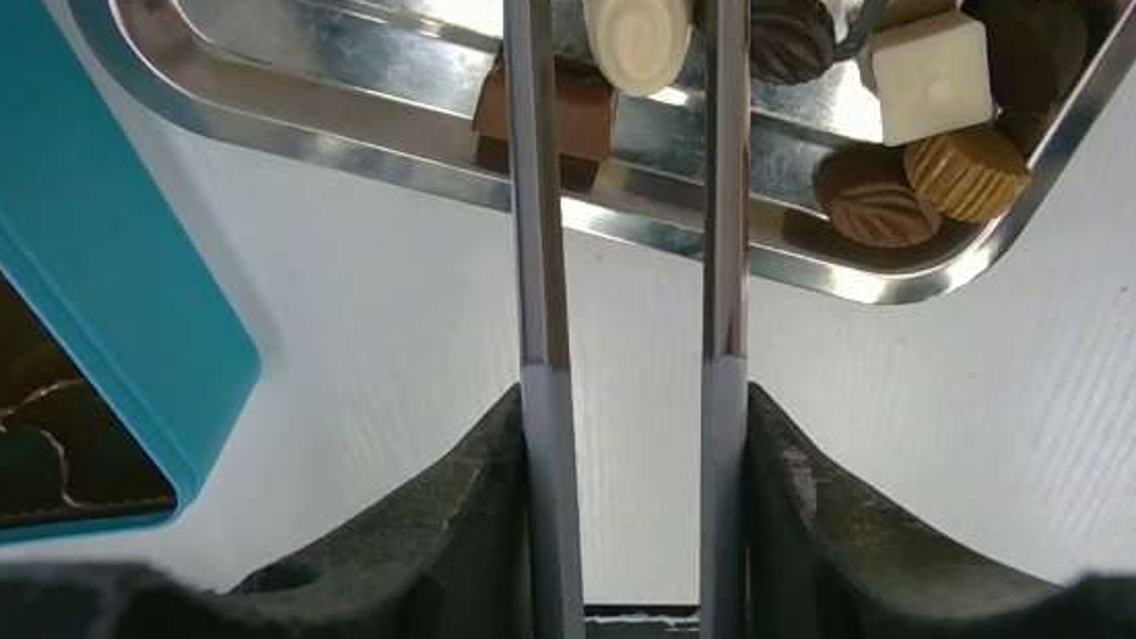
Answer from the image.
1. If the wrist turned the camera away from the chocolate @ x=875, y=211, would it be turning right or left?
left
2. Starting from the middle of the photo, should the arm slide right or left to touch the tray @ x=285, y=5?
left
